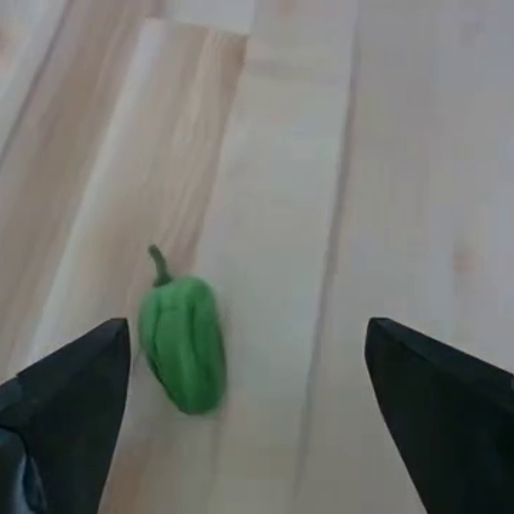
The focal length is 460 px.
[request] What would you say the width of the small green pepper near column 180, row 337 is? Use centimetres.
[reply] 2.4cm
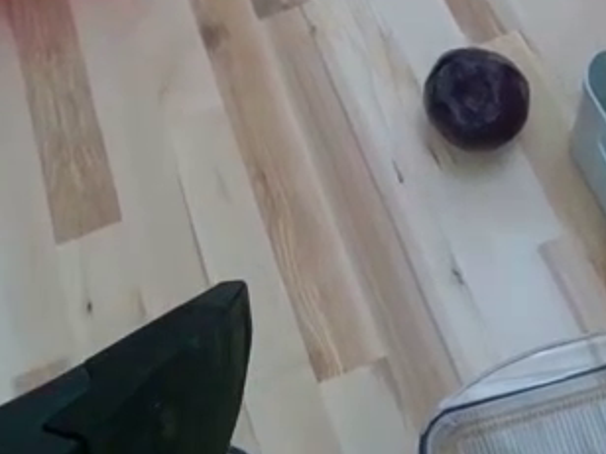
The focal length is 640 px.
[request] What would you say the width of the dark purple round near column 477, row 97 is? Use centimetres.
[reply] 6.2cm
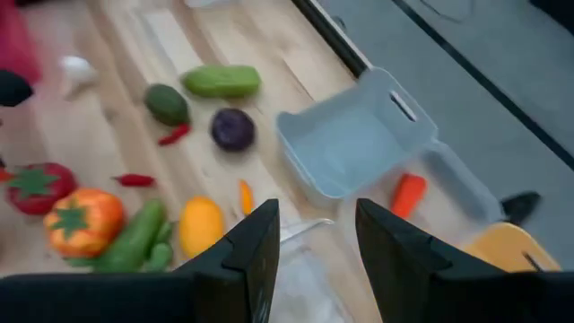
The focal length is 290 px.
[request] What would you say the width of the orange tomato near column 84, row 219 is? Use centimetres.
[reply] 7.5cm
